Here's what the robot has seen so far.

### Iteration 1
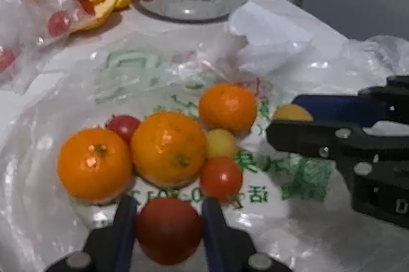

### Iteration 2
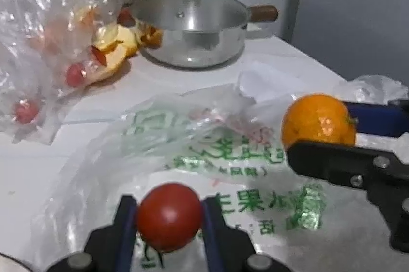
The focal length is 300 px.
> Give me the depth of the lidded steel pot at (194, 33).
It's 34.2 cm away.
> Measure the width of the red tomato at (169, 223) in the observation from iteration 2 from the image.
2.8 cm wide.
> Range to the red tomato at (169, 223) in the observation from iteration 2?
10.7 cm, roughly.
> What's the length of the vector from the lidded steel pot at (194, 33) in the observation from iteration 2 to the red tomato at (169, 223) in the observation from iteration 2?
About 28.2 cm, straight-line.
